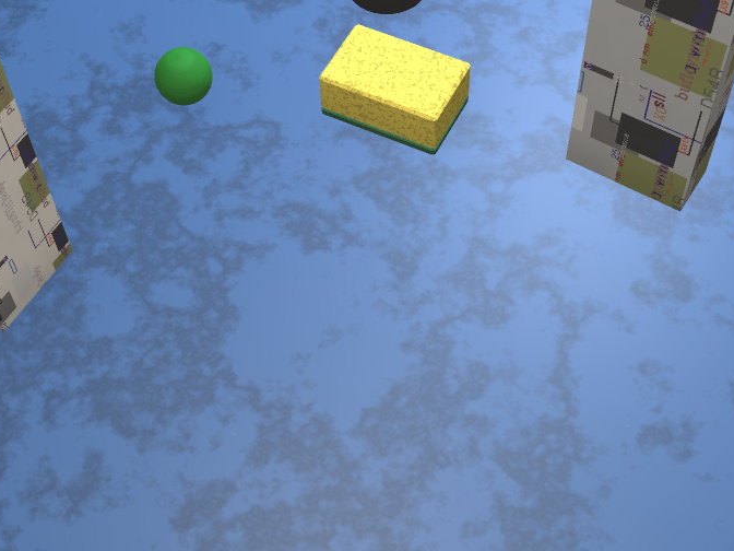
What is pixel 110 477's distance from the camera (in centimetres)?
73.2

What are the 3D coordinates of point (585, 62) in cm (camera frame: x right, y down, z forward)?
(13.3, -12.9, 77.3)

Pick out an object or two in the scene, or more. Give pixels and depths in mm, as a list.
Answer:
- ball (182, 75): 857 mm
- sponge (394, 89): 842 mm

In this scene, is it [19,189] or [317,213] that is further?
[317,213]

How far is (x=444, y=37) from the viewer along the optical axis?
918 millimetres

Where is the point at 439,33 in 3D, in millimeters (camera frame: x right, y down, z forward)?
(52, -175, 920)

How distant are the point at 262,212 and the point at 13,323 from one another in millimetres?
173

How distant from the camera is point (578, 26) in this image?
920 mm

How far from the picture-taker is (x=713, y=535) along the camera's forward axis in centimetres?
70.4

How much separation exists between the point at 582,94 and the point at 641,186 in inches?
3.06

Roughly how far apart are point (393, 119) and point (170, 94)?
15.4cm

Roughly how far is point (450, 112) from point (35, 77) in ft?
0.984

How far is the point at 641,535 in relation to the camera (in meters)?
0.705

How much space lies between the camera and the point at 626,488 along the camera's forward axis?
0.721m

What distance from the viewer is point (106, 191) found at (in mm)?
848

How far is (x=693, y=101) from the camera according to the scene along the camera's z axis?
746 millimetres
